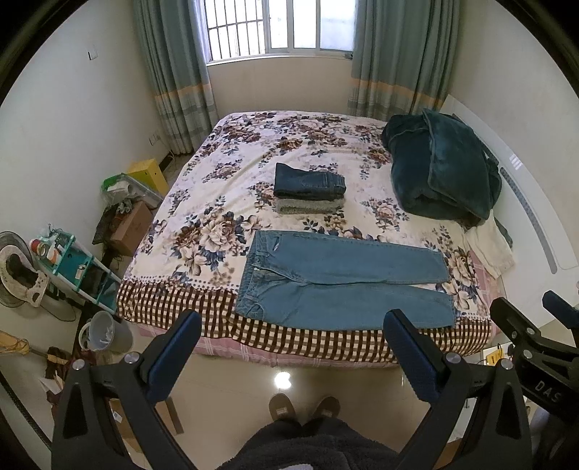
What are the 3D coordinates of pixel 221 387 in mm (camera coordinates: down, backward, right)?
(774, -966, -376)

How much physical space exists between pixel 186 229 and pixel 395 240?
3.154ft

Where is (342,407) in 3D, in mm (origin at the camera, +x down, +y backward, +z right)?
(854, -900, 269)

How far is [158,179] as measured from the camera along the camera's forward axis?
5.487ft

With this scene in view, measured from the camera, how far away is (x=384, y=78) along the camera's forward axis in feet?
4.383

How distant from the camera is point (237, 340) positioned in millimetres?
682

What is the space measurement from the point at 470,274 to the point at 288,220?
0.920 meters

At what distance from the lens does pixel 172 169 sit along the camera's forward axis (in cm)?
209.0

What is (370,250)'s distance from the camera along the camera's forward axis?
0.875 meters

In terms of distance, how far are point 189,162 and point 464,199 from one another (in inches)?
64.38

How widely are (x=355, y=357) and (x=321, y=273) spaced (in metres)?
0.338

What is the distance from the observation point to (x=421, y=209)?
0.952 meters

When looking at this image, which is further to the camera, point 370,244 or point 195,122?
point 195,122

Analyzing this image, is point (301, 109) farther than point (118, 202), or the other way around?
point (301, 109)

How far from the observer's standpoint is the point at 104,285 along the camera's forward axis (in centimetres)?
102.0

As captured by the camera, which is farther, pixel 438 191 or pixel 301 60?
pixel 301 60

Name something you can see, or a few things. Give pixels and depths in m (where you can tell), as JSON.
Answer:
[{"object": "bucket", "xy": [105, 333]}, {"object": "bed", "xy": [173, 300], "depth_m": 0.750}, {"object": "cream garment", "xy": [490, 246]}, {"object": "teal rack", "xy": [76, 266]}, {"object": "dark green blanket", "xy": [443, 168], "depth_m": 0.791}]

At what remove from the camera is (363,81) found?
1390mm
